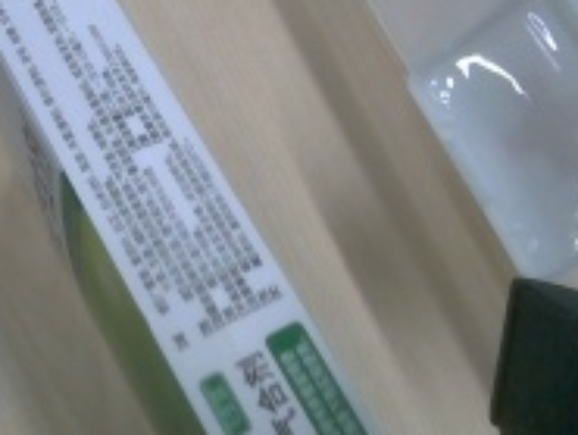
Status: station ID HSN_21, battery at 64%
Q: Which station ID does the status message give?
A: The station ID is HSN_21.
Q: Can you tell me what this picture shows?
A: It is a blurry close-up of a white and green box covered in printed text, lying on a light wood-coloured surface near a shiny, pale plastic-looking item.
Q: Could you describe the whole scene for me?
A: A white box with green areas and dense printed characters runs diagonally down the left side, over a light wood-toned surface. At the upper right is a pale, glossy item that looks like plastic, with bright reflections on it. A dark shape, perhaps part of the gripper, pokes in at the lower right edge.
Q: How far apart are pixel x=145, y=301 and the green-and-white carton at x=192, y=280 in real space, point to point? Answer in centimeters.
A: about 0.9 centimeters
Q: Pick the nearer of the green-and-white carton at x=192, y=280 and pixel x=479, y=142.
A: the green-and-white carton at x=192, y=280
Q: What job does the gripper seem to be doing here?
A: Possibly handling or sorting packaged items
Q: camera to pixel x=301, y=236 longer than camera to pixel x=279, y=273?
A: yes
